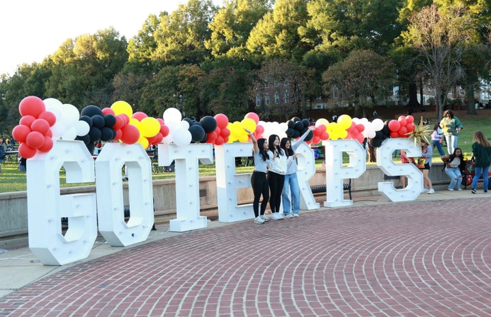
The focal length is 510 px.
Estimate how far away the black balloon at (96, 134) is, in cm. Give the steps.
Edges: (94, 126), (94, 141)
True size ≈ 25.9 cm
Size in the image = 141 - 126 = 15 px
Depth = focal length × true size / size in the image = 510 × 25.9 / 15 = 880.6 cm
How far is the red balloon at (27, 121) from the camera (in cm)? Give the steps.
Edges: (19, 119), (36, 119)
True size ≈ 23.5 cm
Size in the image = 36 - 19 = 17 px
Depth = focal length × true size / size in the image = 510 × 23.5 / 17 = 705.0 cm
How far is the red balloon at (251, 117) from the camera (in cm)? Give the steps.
Edges: (245, 115), (259, 120)
True size ≈ 36.3 cm
Size in the image = √((259 - 245)² + (120 - 115)²) = 15 px
Depth = focal length × true size / size in the image = 510 × 36.3 / 15 = 1234.2 cm
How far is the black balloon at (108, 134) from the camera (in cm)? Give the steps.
Edges: (101, 134), (115, 134)
True size ≈ 25.0 cm
Size in the image = 115 - 101 = 14 px
Depth = focal length × true size / size in the image = 510 × 25.0 / 14 = 910.7 cm
